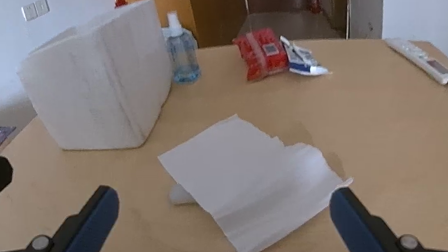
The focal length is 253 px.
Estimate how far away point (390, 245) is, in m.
0.060
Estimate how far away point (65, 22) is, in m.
1.199
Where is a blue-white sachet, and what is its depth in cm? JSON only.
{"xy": [302, 59], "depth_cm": 39.4}
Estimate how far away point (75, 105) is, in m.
0.280
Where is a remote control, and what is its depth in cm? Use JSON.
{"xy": [423, 59], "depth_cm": 33.6}
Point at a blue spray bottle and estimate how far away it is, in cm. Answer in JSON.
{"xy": [182, 53], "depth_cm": 41.9}
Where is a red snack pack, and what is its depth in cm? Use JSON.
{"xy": [261, 55], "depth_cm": 39.6}
